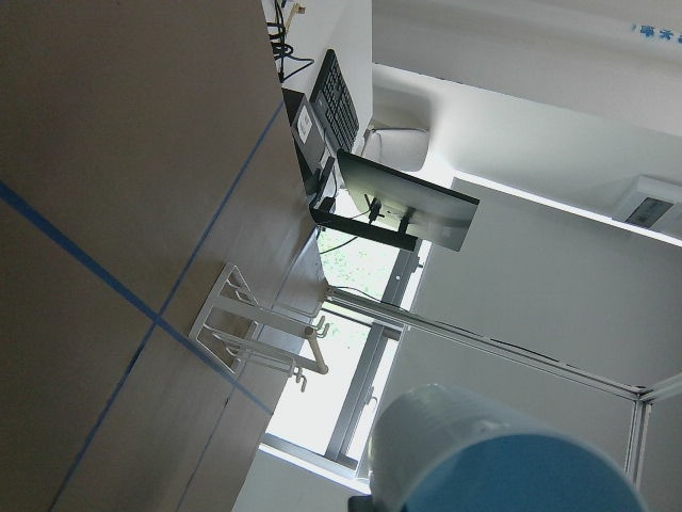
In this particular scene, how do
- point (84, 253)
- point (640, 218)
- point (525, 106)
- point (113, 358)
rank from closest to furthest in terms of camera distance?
point (84, 253) → point (113, 358) → point (525, 106) → point (640, 218)

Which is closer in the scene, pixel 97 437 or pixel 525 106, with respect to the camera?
pixel 97 437

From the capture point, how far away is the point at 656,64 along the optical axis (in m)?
2.18

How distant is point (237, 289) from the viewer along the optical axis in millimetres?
834

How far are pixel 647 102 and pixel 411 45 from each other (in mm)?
1068

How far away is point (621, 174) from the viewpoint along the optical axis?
93.86 inches

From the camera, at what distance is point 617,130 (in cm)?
216.1

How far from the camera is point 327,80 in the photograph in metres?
1.22

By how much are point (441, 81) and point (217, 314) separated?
1863 mm

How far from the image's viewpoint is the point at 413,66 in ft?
7.61

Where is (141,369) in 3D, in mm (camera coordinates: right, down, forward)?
(-260, 144, 644)

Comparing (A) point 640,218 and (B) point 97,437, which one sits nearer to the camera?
(B) point 97,437

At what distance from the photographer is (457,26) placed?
2361 millimetres

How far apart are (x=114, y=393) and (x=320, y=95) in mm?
847

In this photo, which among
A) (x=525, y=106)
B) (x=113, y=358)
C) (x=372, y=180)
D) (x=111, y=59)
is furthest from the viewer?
(x=525, y=106)

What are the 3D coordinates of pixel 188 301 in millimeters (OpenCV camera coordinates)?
(-219, 61, 706)

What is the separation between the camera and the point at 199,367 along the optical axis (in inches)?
32.06

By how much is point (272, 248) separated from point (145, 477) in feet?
1.45

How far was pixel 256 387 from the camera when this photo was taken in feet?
3.74

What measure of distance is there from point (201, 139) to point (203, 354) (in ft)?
1.20

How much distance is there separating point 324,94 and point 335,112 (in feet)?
0.36

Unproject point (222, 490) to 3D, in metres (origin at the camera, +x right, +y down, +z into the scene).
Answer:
(-0.273, 0.528, 1.131)

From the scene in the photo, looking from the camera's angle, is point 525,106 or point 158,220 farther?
point 525,106
